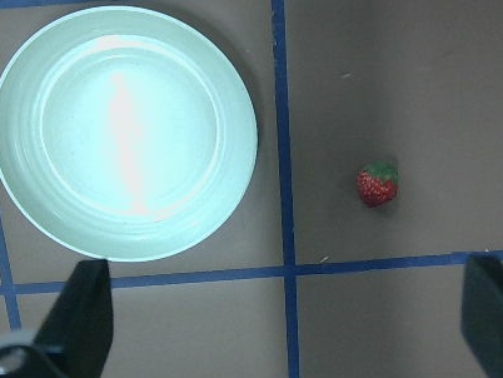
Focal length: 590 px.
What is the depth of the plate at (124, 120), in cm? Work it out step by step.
True size ≈ 19.6 cm
Edges: (123, 6), (123, 260)
Size in pixels = 260 - 6 = 254 px
Depth = focal length · true size / size in pixels = 590 · 19.6 / 254 = 45.5 cm
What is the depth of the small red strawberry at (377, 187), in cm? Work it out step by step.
True size ≈ 3.3 cm
Edges: (377, 163), (377, 205)
Size in pixels = 205 - 163 = 42 px
Depth = focal length · true size / size in pixels = 590 · 3.3 / 42 = 46.4 cm
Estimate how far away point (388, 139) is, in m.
0.47
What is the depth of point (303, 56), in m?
0.45
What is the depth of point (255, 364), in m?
0.52
